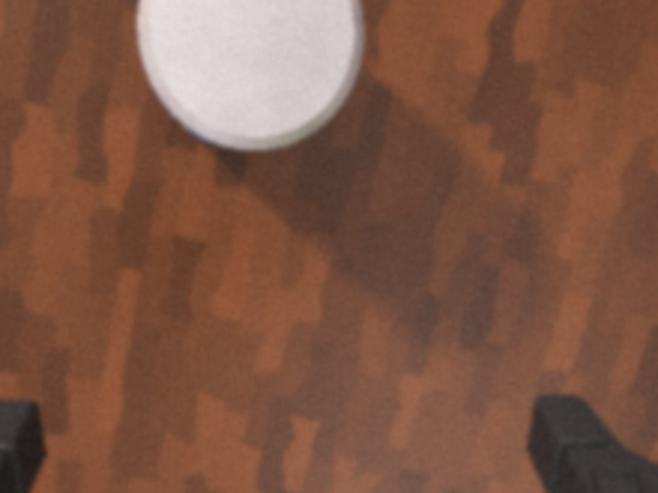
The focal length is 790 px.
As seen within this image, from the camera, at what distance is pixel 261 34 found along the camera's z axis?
26.7cm

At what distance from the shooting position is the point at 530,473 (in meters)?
0.426

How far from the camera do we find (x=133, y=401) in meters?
0.384

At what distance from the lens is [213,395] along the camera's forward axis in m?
0.390

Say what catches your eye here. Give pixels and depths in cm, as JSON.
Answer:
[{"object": "can", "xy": [249, 28], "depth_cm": 26.6}]
